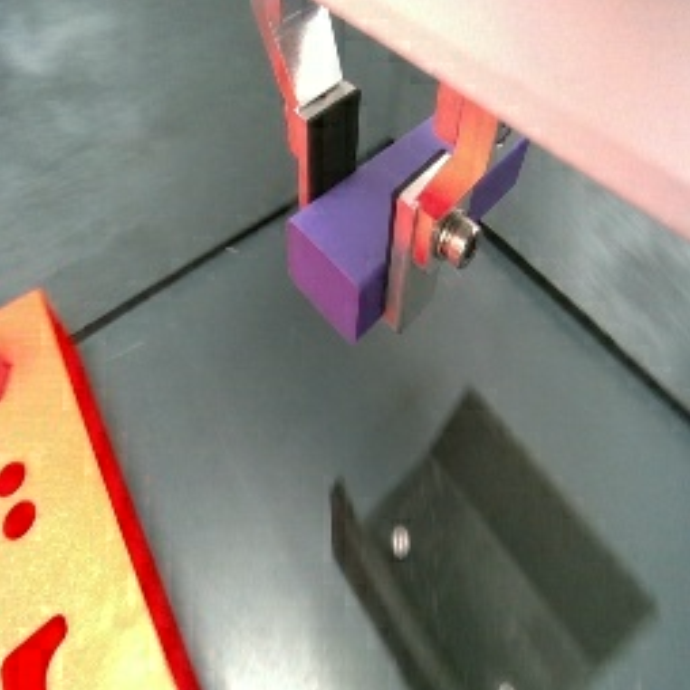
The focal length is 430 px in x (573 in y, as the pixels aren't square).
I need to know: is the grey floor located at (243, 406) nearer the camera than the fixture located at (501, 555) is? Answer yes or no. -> no
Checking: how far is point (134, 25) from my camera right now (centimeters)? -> roughly 31.0 centimeters
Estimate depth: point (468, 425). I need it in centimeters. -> roughly 25.4 centimeters
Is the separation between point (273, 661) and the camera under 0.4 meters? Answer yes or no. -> yes
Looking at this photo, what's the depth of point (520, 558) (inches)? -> roughly 9.3 inches
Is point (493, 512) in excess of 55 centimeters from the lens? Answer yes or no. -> no
